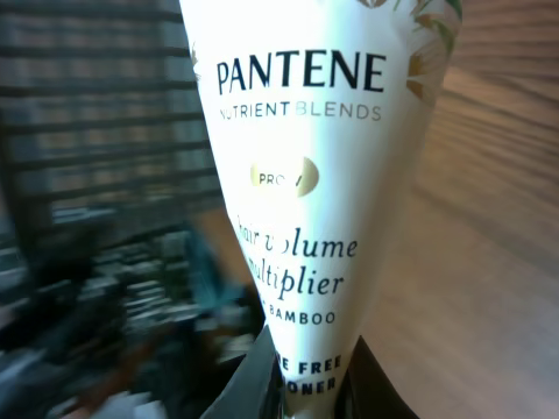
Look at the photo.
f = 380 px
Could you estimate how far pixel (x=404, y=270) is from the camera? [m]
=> Close to 0.267 m.
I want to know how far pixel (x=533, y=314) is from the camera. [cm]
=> 18.1 cm, roughly.
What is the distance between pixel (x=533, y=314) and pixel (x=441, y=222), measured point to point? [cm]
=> That's roughly 7.1 cm.
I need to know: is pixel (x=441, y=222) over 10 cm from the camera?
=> Yes.
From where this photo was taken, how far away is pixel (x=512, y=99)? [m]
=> I'd say 0.172 m.
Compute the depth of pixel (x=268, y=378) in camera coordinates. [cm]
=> That's 6.6 cm.
